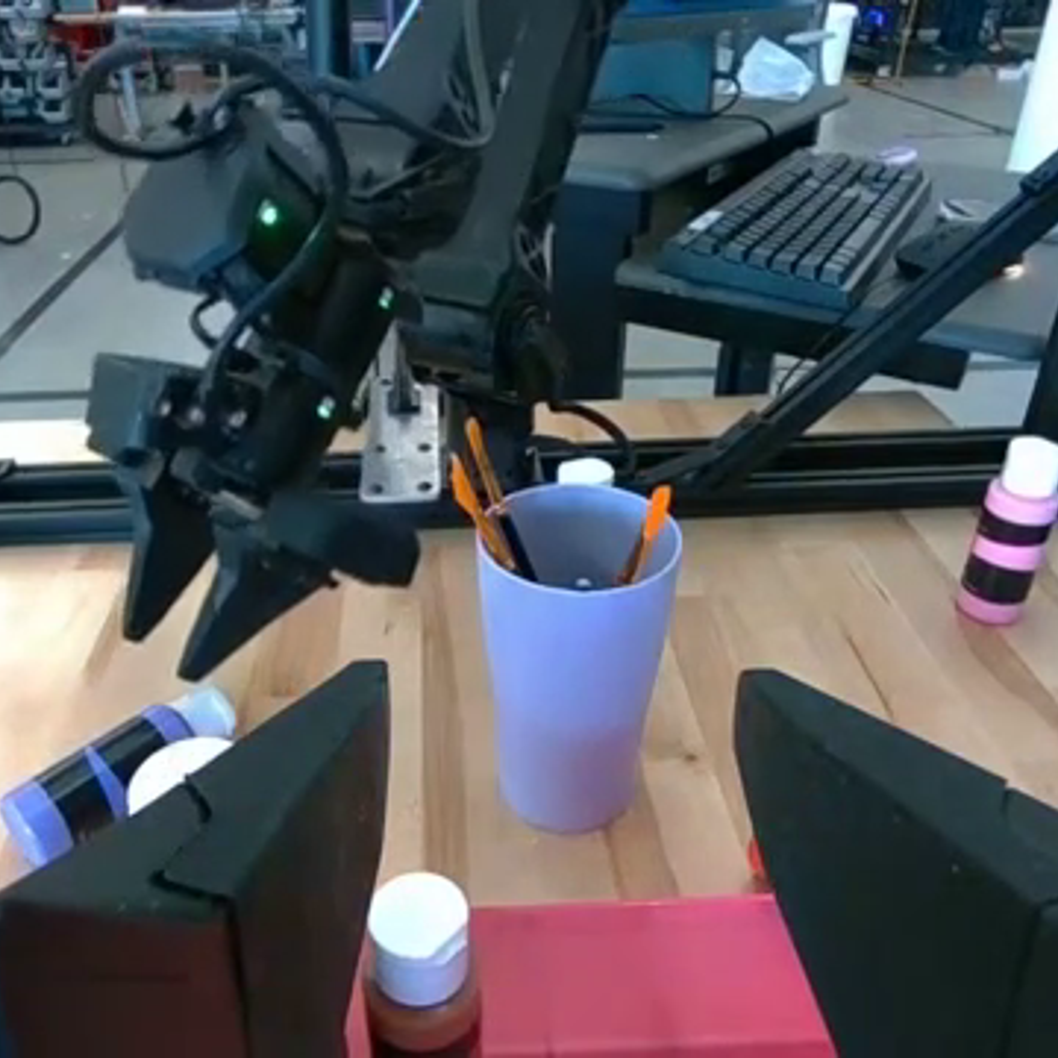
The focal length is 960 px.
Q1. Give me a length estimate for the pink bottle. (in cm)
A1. 10.3 cm

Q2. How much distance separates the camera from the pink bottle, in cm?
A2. 48.2 cm

